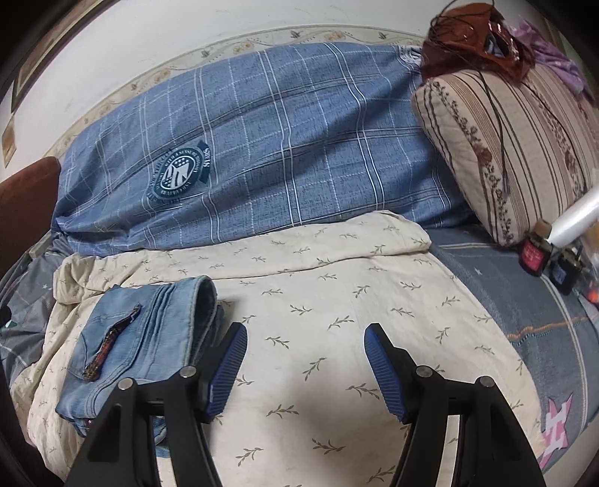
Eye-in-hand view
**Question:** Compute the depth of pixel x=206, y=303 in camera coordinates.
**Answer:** It's 9.2 inches away.

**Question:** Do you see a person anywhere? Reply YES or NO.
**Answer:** NO.

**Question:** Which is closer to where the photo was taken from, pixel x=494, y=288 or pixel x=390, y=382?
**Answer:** Pixel x=390, y=382, I think.

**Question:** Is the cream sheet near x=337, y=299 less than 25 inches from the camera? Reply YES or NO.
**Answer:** YES.

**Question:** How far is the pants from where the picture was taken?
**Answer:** I'd estimate 7.4 inches.

